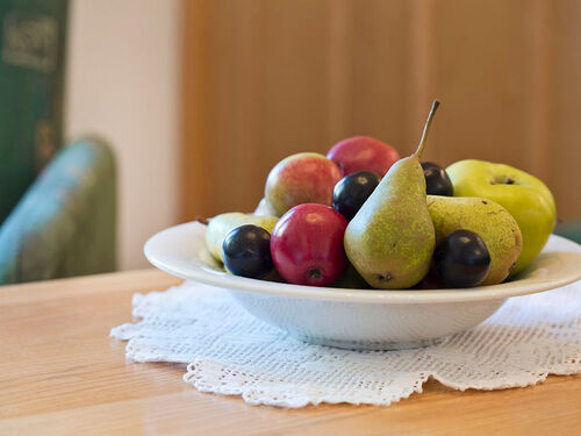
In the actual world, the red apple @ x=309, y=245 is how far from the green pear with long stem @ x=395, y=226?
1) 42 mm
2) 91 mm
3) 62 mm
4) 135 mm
3)
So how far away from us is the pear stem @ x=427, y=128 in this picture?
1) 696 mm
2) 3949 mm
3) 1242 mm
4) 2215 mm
1)
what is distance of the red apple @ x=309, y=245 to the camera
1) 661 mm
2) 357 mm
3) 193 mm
1)
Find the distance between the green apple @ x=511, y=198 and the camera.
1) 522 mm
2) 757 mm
2)
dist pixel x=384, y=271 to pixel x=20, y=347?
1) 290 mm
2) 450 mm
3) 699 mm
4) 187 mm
1)
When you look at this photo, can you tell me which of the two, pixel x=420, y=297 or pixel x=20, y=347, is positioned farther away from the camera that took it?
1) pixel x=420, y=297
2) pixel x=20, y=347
2)
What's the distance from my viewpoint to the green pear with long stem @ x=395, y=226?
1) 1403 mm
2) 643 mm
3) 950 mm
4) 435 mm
2)
